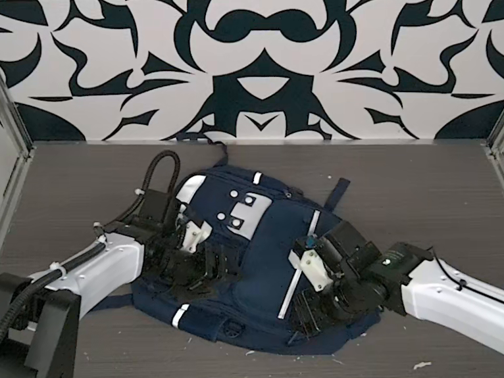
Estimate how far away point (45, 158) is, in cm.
125.6
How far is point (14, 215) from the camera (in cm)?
113.0
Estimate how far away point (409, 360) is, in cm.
89.3
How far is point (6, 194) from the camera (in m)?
1.22
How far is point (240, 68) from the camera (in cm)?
113.4
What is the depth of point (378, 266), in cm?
62.4
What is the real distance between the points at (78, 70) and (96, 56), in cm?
6.7
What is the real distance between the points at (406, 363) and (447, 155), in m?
0.58
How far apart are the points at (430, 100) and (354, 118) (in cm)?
18.2
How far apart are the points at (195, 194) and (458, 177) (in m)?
0.65
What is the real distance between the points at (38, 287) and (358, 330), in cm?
57.4
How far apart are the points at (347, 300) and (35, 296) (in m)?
0.41
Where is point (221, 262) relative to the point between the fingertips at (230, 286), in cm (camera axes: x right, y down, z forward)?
-1.4, -5.3, -7.4
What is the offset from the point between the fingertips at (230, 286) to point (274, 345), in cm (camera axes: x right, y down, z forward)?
7.6, 9.8, -2.7
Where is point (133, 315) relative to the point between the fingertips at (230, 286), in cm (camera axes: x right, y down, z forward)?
-18.2, 6.0, 3.2
